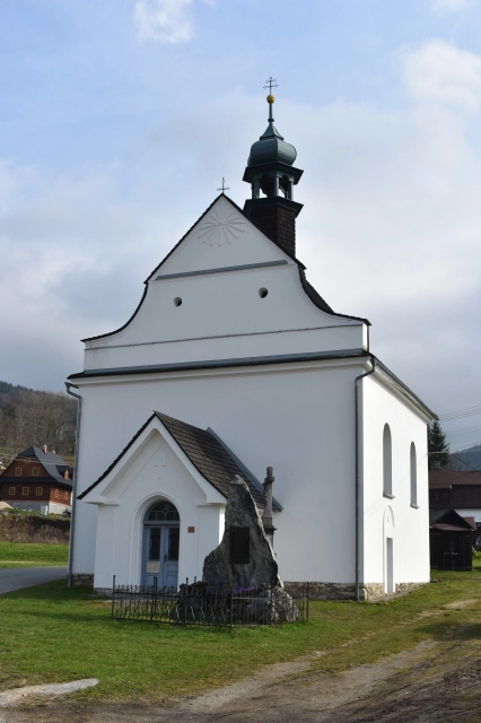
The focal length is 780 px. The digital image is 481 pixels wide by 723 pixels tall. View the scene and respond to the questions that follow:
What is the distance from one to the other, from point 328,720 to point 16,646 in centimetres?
510

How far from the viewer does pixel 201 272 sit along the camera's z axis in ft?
75.2

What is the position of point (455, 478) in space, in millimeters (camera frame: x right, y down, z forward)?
(17839, 9692, 64875)

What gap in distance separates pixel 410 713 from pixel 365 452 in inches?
500

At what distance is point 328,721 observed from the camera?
23.6 feet

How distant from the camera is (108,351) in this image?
23.4 meters

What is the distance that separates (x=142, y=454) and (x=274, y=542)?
414 centimetres

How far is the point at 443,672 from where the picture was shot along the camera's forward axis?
31.1 ft

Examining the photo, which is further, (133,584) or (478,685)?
(133,584)

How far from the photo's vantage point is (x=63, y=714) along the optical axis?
24.2ft

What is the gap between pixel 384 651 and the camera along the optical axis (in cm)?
1155

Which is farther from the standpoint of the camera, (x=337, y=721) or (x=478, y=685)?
(x=478, y=685)

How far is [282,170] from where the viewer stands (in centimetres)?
2498

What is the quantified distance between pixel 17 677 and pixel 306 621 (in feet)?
22.2

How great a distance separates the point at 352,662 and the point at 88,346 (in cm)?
1528

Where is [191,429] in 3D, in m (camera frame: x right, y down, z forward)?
(-1.27, 1.76, 20.16)

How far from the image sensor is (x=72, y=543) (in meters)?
22.0

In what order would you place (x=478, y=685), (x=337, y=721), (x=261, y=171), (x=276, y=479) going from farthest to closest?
(x=261, y=171) > (x=276, y=479) > (x=478, y=685) > (x=337, y=721)

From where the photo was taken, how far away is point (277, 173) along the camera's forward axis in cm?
2497

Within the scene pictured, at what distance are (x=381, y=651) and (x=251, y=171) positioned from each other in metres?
17.3

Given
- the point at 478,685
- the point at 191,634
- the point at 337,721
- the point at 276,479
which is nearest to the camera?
the point at 337,721

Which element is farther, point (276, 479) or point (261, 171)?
point (261, 171)

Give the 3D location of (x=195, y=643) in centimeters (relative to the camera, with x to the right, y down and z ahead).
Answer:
(-65, 412, 1145)
